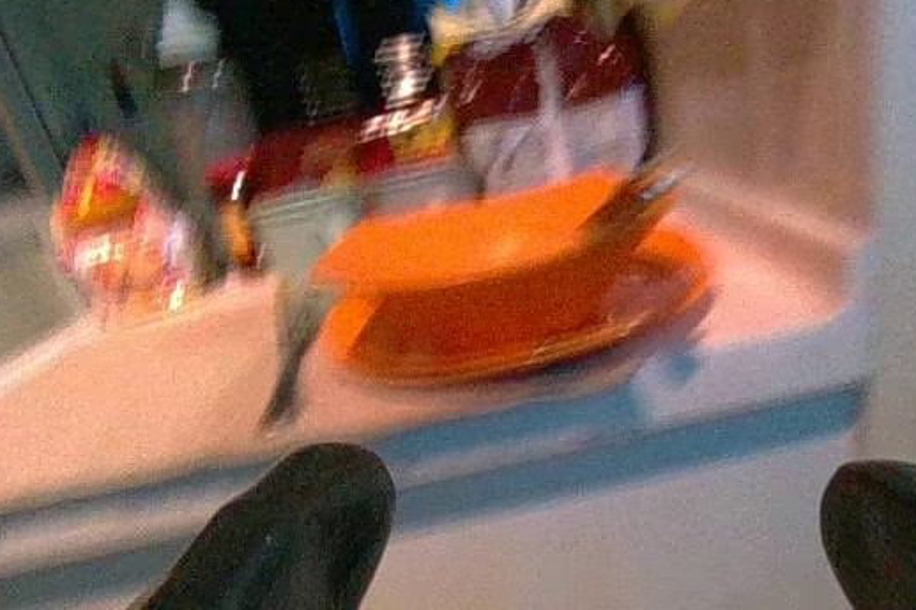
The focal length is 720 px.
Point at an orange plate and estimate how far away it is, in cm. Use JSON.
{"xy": [496, 327], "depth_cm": 30.2}
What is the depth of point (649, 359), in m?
0.298
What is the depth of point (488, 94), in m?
0.569
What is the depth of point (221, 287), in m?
0.567
